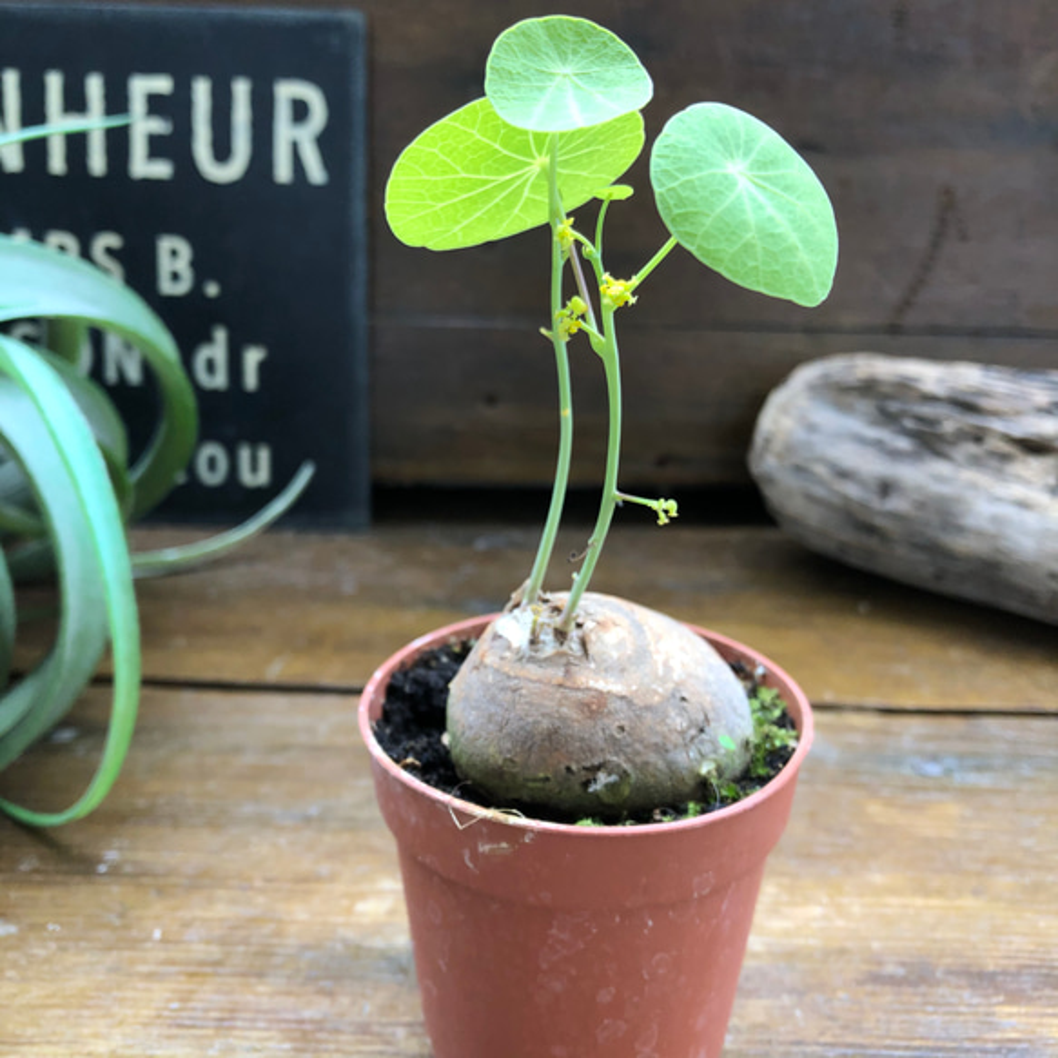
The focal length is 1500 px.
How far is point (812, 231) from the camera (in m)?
0.17
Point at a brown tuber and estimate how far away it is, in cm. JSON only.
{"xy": [597, 710], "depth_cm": 18.2}
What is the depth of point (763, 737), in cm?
19.9
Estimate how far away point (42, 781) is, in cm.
26.1
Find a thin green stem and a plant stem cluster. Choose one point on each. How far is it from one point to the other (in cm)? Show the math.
Thin green stem: at (565, 391), depth ≈ 17.9 cm
Plant stem cluster: at (608, 354), depth ≈ 17.5 cm
Difference in the image plane ≈ 0.6 cm
Depth difference = 17.9 - 17.5 = 0.4 cm
Total distance = sqrt(difference in the image plane^2 + depth difference^2) = sqrt(0.6^2 + 0.4^2) = 0.7 cm
